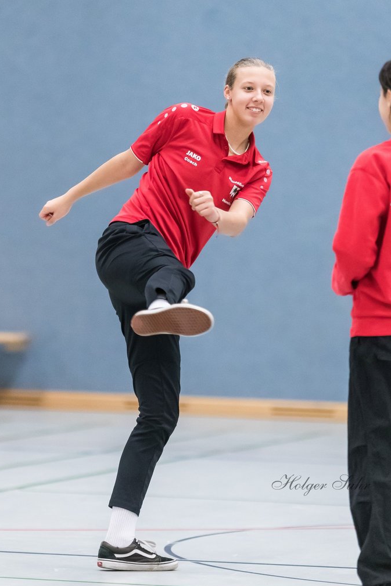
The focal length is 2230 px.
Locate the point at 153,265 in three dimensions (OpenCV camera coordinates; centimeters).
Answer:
(-11, -8, 603)

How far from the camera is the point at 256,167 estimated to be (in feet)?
22.1

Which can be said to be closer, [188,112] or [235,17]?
[188,112]

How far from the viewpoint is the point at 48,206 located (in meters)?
6.65

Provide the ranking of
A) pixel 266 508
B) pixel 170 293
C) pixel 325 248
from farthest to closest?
pixel 325 248 → pixel 266 508 → pixel 170 293

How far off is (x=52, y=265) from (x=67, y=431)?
3.56 metres

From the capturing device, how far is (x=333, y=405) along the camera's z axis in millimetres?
15467

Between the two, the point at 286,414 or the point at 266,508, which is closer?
the point at 266,508

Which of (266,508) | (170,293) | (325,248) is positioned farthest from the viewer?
(325,248)

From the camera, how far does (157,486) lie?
953cm

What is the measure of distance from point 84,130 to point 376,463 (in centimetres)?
1195

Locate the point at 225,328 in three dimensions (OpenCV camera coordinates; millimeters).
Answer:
(219, 257, 16156)

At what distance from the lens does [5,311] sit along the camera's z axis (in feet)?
57.0

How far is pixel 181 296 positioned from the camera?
19.3 ft

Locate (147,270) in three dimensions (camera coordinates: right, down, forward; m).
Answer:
(-0.13, -0.06, 6.04)

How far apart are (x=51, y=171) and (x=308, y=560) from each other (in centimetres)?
1076

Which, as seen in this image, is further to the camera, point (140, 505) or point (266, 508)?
point (266, 508)

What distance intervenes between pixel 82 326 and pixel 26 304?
615 millimetres

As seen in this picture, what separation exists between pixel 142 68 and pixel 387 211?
11.6 metres

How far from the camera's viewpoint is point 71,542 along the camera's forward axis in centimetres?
702

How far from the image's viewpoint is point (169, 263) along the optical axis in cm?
605

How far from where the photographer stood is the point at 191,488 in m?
9.45

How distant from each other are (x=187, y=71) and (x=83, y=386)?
8.34 feet
